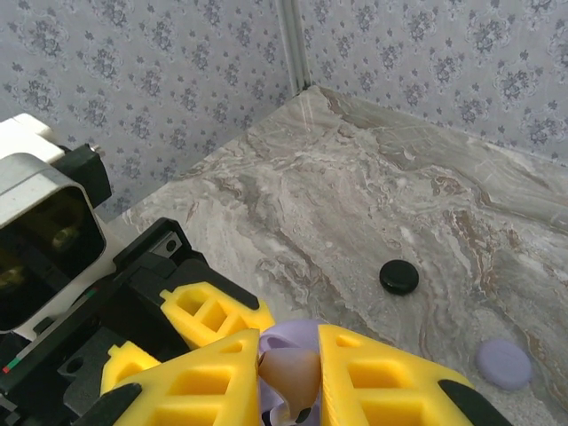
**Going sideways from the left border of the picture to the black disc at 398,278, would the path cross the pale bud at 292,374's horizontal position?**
yes

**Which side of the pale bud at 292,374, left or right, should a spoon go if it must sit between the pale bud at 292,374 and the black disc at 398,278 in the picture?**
right

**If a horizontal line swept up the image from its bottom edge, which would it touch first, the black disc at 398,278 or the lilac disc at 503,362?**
the lilac disc

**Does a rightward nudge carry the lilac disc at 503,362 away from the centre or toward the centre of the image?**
away from the centre

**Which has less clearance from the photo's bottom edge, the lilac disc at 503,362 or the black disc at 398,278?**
the lilac disc

